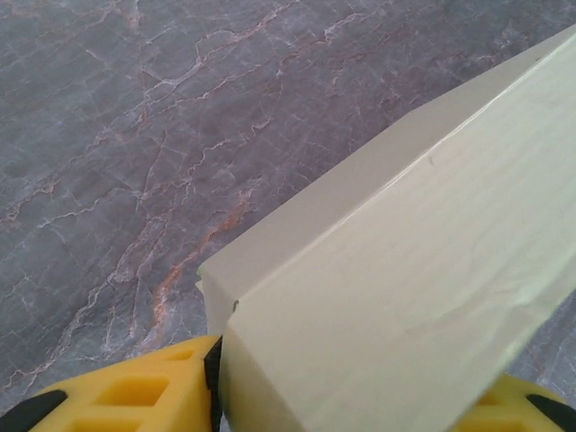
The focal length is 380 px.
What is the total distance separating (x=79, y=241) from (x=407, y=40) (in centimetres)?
26.1

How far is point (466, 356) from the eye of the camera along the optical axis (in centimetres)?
6.3

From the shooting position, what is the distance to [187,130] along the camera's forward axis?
238 mm

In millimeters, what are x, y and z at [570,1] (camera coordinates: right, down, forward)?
(233, -177, 306)

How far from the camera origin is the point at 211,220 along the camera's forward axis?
221 millimetres

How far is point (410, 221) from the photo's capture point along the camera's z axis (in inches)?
3.13

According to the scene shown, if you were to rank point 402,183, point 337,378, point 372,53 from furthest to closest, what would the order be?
point 372,53 > point 402,183 > point 337,378

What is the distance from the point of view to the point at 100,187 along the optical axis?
22.1 cm

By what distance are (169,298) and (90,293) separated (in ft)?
0.14

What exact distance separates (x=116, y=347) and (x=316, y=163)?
0.505 feet

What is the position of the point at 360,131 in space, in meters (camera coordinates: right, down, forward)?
(0.048, -0.056, 0.249)

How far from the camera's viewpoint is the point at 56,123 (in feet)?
0.76

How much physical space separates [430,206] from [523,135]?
33 mm

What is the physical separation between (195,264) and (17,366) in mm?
99

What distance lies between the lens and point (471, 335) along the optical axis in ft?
0.21

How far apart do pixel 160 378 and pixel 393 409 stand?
0.04m

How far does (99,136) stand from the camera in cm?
23.1

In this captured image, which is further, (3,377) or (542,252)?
(3,377)

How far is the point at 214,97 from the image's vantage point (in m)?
0.25

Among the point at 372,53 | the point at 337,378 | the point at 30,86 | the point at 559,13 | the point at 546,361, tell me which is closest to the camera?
the point at 337,378

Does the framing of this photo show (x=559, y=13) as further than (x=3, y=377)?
Yes

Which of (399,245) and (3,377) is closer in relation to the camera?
(399,245)

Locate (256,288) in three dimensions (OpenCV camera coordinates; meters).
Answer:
(-0.006, 0.014, 0.075)
